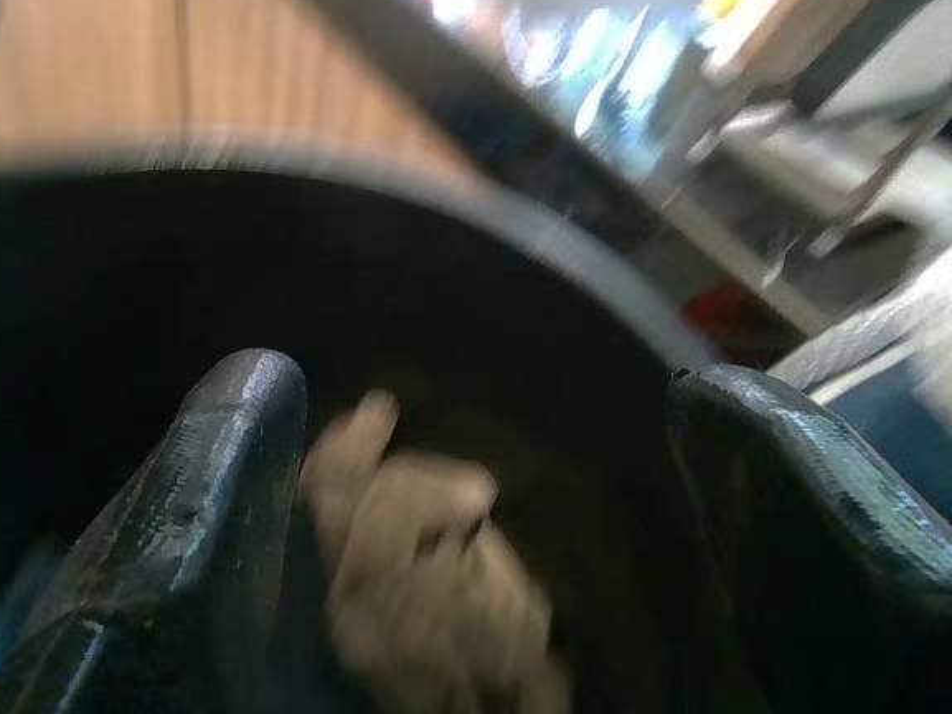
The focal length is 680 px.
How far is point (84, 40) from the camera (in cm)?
103.8
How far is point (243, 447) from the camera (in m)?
0.069
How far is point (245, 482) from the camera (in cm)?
6.7
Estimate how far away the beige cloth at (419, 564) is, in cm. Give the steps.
Real size ≈ 8.4 cm
Edge pixels: (330, 587), (508, 543)
Size in the image = √((508 − 330)² + (587 − 543)²) = 183 px
Distance = focal length × real size / size in the image = 680 × 8.4 / 183 = 31.2 cm
